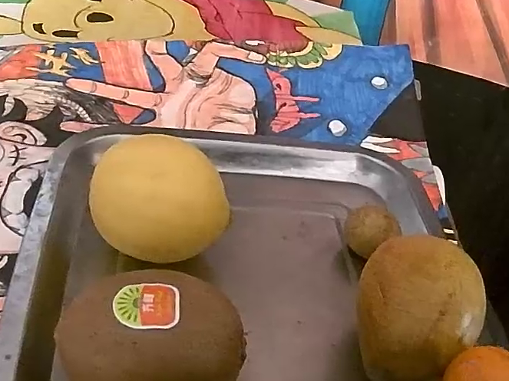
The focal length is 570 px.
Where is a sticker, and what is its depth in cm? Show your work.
Pixel: (140, 307)
Opposite edges: (113, 306), (179, 306)
Size in pixels = 179 - 113 = 66 px
Physical size ≈ 2.1 cm
Distance from the camera = focal length × physical size / size in pixels = 570 × 2.1 / 66 = 18.1 cm
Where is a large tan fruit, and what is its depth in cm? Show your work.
Pixel: (422, 303)
Opposite edges: (357, 313), (484, 313)
Size in pixels = 484 - 357 = 127 px
Physical size ≈ 5.0 cm
Distance from the camera = focal length × physical size / size in pixels = 570 × 5.0 / 127 = 22.4 cm
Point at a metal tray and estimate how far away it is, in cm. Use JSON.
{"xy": [281, 261], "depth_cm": 27.2}
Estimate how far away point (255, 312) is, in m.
0.25
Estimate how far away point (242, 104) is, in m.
0.35
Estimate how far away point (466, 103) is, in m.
0.86
